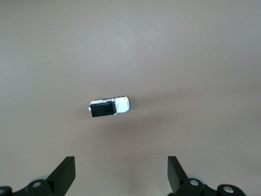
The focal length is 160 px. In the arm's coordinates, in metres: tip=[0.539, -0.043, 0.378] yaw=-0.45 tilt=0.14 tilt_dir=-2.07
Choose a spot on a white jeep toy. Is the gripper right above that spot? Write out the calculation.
White jeep toy: pixel (109, 107)
Where the gripper would land: (129, 92)
Offset right in the image ~ -0.063 m
Offset up in the image ~ -0.037 m
Image right, in the arm's axes = (cos(yaw), sin(yaw)) = (cos(-0.45), sin(-0.45)) = (0.900, -0.435)
Image up, in the arm's axes = (-sin(yaw), cos(yaw)) = (0.435, 0.900)
Move = offset right * image right + offset up * image up = -0.063 * (0.900, -0.435) + (-0.037) * (0.435, 0.900) = (-0.073, -0.006) m
Target = tip + move = (0.539, -0.043) + (-0.073, -0.006) = (0.466, -0.049) m
Length of the move = sqrt((-0.073)**2 + (-0.006)**2) = 0.073 m
Lined up (within 0.02 m)? 0.073 >= 0.02, so no
